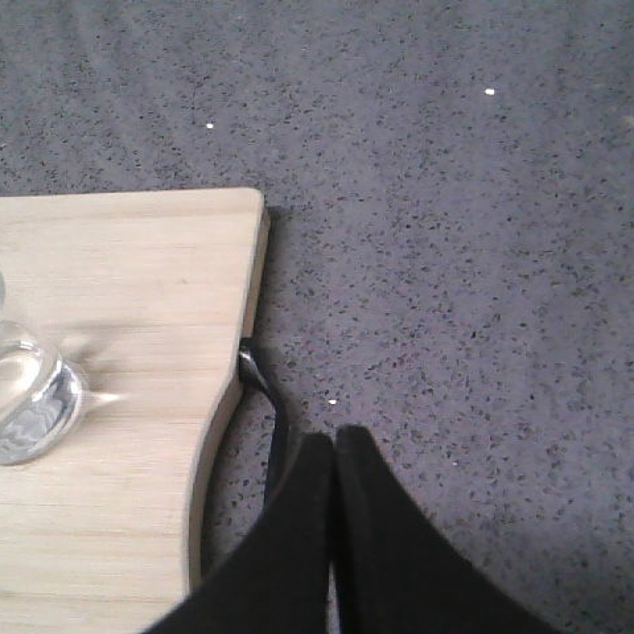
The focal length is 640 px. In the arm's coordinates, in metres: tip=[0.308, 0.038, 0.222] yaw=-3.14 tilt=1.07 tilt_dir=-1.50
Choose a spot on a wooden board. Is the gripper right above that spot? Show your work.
Wooden board: pixel (110, 264)
Where the gripper would land: (389, 632)
Offset right in the picture ≈ -0.107 m
Offset up in the picture ≈ 0.142 m
Picture right, in the arm's axes = (cos(yaw), sin(yaw)) = (cos(-3.14), sin(-3.14)) = (-1.000, -0.002)
Picture up, in the arm's axes = (-sin(yaw), cos(yaw)) = (0.002, -1.000)
Move = offset right × picture right + offset up × picture up = -0.107 × (-1.000, -0.002) + 0.142 × (0.002, -1.000) = (0.107, -0.142) m
New position = tip + move = (0.308, 0.038) + (0.107, -0.142) = (0.415, -0.104) m
Distance to move = √(0.107² + (-0.142)²) = 0.178 m
Lined up (within 0.02 m)? 0.178 ≥ 0.02, so no
